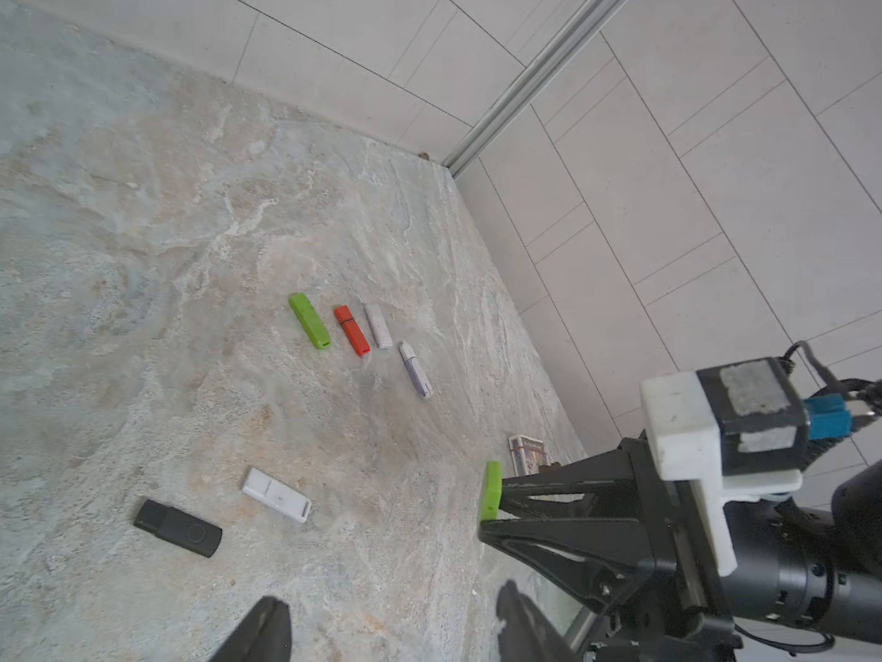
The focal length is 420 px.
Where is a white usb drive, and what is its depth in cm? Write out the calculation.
Pixel: (274, 494)
Endpoints: (246, 478), (308, 512)
Apparent size = √((308 − 246)² + (512 − 478)²) = 71 px
Actual size ≈ 5.5 cm
Depth = focal length × actual size ÷ apparent size = 420 × 5.5 ÷ 71 = 32.5 cm
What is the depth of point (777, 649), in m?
0.365
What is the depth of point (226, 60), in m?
0.485
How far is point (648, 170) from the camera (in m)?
0.658
